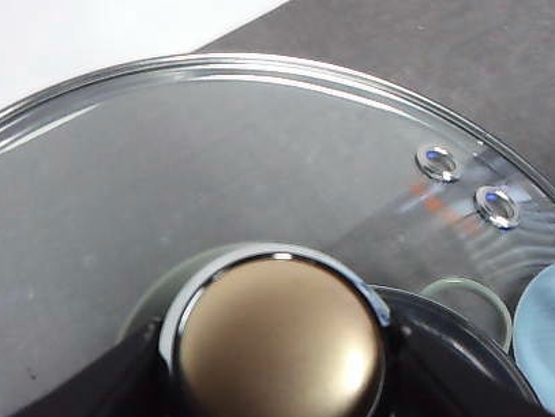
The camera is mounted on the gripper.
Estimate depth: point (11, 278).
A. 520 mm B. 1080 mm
A
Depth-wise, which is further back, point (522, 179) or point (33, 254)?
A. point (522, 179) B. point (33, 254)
B
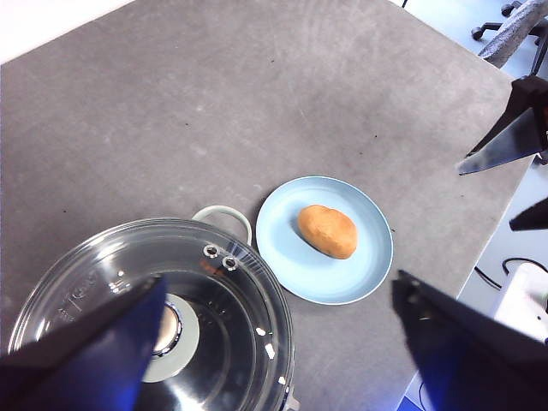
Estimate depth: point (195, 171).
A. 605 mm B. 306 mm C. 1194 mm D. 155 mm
A
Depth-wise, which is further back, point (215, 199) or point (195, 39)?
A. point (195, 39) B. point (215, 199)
A
